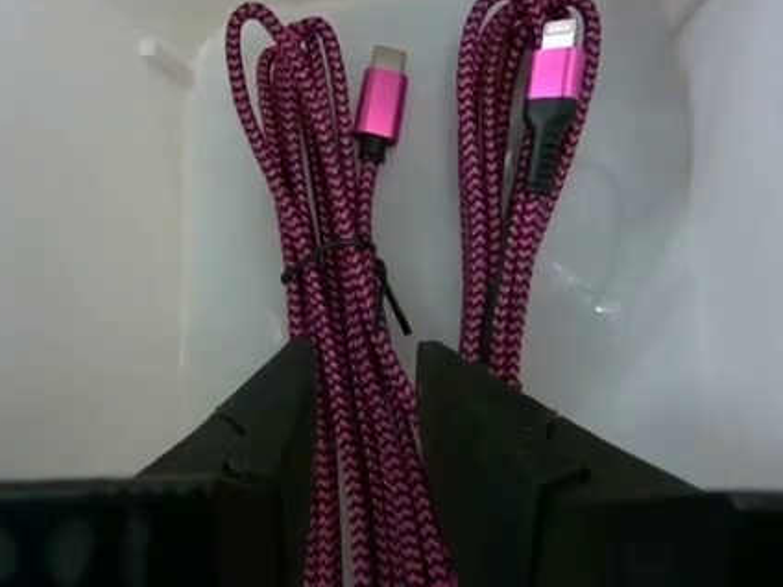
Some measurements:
Carrying the pink connector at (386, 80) to the white bin at (85, 311) means a horizontal move to the left in the frame.
The answer for where the pink connector is vertically in the image relative to the white bin at (85, 311) is up.
